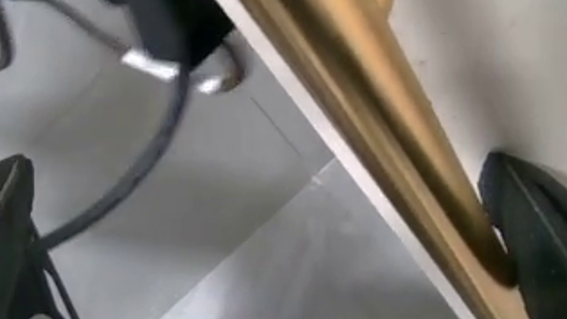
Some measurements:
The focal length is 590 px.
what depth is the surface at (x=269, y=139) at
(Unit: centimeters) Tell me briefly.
Relative to the camera, the surface at (x=269, y=139) sits at a depth of 88.4 centimetres.

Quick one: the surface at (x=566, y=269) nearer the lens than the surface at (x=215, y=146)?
yep

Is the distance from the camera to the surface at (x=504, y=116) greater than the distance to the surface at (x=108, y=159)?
nope

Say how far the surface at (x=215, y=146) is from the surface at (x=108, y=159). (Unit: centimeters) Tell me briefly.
Taking depth into account, the surface at (x=215, y=146) and the surface at (x=108, y=159) are 15.4 centimetres apart.

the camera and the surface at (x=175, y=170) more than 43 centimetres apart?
yep

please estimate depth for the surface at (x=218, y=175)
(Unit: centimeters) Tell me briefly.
The distance between the lens and the surface at (x=218, y=175) is 88.3 centimetres.

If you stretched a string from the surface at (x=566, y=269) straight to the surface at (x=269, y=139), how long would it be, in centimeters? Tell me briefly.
Measured in 3D, the distance from the surface at (x=566, y=269) to the surface at (x=269, y=139) is 78.9 centimetres.

